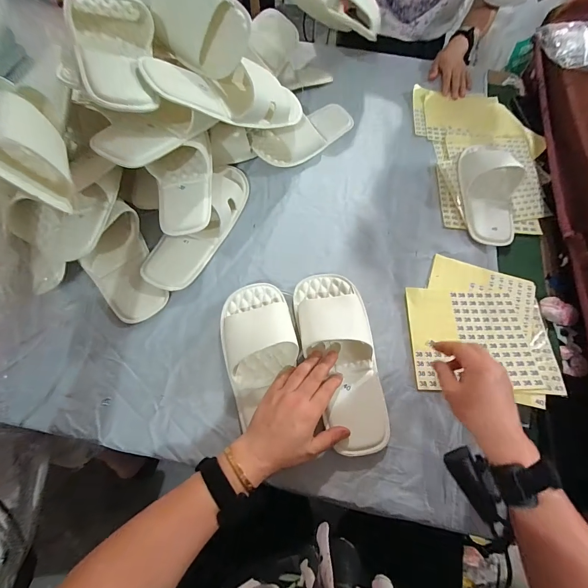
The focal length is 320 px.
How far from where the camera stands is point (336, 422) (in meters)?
0.43

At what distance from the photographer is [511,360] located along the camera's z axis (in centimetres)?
46.6

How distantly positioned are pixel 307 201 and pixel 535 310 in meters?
0.41

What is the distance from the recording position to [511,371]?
45.8 centimetres

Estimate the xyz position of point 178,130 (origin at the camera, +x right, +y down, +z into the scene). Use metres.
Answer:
(-0.174, -0.246, 0.484)

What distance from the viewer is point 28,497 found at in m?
0.56

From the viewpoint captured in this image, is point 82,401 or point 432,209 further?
point 432,209

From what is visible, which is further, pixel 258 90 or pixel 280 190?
pixel 280 190

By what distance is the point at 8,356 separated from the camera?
465 mm

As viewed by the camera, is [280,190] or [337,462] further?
[280,190]

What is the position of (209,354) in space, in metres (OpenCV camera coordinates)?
(-0.126, 0.089, 0.477)

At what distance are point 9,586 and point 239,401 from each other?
20.12 inches

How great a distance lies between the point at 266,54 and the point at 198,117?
276mm

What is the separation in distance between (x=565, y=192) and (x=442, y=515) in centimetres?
55.0

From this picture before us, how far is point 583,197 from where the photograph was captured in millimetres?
523

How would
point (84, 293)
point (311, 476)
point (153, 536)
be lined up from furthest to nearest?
point (84, 293) > point (311, 476) > point (153, 536)

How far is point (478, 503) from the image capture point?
1.152ft

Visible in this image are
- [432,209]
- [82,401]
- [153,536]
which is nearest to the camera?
[153,536]

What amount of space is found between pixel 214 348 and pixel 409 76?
770 millimetres

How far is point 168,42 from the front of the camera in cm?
48.4

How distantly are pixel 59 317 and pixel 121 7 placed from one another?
18.67 inches

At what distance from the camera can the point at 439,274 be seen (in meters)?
0.54

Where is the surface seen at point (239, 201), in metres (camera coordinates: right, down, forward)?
(-0.097, -0.167, 0.579)
